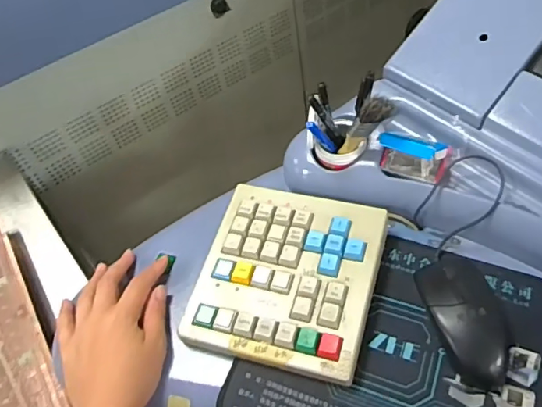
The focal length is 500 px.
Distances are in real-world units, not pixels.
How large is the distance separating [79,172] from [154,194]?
17.3cm

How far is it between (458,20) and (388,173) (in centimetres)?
19.0

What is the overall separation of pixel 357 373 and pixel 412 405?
0.166 feet

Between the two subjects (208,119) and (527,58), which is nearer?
(527,58)

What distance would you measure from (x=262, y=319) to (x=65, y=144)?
0.593m

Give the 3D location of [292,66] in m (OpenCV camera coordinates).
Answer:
(0.047, -0.305, 1.094)

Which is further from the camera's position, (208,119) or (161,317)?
(208,119)

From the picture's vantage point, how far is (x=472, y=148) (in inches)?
18.41

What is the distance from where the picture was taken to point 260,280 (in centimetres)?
47.1

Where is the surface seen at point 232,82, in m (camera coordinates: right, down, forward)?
(-0.078, -0.249, 1.028)

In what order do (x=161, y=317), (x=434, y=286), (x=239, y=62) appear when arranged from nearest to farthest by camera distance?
(x=434, y=286), (x=161, y=317), (x=239, y=62)

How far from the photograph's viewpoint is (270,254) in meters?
0.480

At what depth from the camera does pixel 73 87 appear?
0.932 m

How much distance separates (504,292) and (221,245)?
26.8 centimetres

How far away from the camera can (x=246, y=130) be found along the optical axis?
1.128 metres

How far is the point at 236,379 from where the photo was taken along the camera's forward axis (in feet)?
1.490

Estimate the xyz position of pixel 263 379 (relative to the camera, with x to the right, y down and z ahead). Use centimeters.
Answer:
(-0.5, 14.8, 44.7)

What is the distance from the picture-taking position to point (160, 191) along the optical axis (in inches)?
42.75

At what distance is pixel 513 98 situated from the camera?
0.466m

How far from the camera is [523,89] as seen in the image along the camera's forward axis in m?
0.464

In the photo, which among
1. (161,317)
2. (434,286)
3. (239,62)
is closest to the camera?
(434,286)

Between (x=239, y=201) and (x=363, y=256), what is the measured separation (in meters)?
0.139

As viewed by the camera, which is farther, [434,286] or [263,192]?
[263,192]
